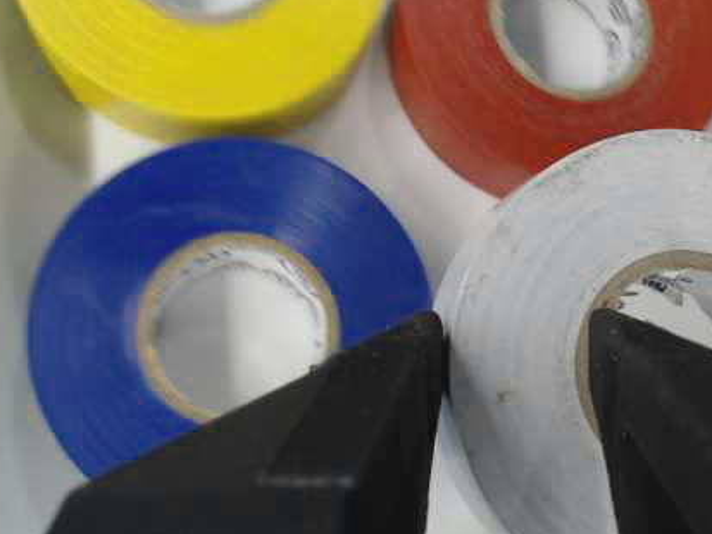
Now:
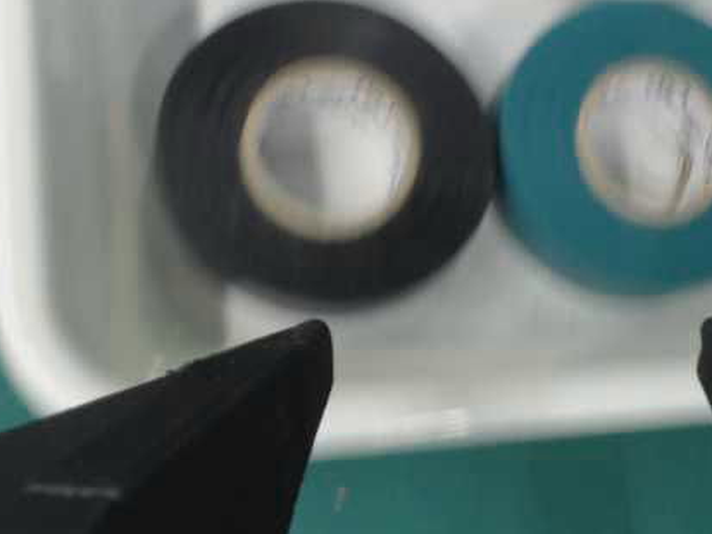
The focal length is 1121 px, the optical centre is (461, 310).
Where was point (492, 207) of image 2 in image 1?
out of view
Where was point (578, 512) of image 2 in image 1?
out of view
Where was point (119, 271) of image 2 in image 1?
out of view
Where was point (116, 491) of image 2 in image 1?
on the gripper
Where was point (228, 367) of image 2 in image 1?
on the gripper
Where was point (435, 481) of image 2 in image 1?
out of view
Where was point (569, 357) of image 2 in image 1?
out of view
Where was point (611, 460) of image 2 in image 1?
out of view
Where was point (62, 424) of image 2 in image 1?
on the gripper
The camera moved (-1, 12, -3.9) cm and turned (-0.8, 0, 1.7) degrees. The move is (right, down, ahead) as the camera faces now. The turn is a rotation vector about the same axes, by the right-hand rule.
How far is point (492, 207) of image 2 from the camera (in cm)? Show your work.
Match in image 1: out of view, so can't triangulate
Depth ≈ 26.3 cm
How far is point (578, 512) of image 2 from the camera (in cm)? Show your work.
Match in image 1: out of view, so can't triangulate
Depth ≈ 25.6 cm
